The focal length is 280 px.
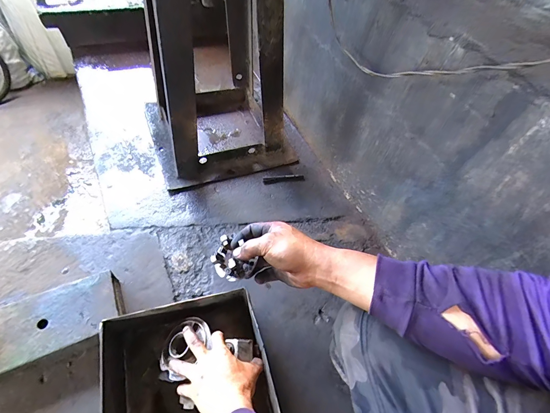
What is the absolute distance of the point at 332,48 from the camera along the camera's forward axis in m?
0.743

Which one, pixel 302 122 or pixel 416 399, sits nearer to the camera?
pixel 416 399

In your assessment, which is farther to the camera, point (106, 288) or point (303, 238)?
point (106, 288)

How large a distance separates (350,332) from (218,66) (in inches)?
56.38

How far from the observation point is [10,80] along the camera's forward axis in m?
2.077

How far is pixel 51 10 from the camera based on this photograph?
1102mm

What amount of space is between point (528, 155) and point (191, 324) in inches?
25.12

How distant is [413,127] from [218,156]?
21.95 inches

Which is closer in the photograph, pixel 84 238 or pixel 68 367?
pixel 68 367

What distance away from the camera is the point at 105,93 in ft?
3.484

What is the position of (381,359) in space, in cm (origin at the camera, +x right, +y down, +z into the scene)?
(12.7, 18.2, 33.8)

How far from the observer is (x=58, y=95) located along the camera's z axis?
7.025 feet

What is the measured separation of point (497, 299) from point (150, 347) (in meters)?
0.607

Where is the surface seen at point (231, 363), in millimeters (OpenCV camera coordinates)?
(-71, 257, 465)

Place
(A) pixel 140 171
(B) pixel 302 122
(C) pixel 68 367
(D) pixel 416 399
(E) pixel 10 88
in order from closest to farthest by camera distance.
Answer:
(D) pixel 416 399 → (C) pixel 68 367 → (A) pixel 140 171 → (B) pixel 302 122 → (E) pixel 10 88

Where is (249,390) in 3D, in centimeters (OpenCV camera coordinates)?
(-4.0, 28.5, 44.2)

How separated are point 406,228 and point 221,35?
1085 mm

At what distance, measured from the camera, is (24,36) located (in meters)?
2.019

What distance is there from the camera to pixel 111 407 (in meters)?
0.517

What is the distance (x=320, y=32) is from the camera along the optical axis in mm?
767

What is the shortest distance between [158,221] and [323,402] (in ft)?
1.909

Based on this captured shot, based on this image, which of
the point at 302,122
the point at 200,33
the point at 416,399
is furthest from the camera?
the point at 200,33

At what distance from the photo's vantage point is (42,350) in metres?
0.520
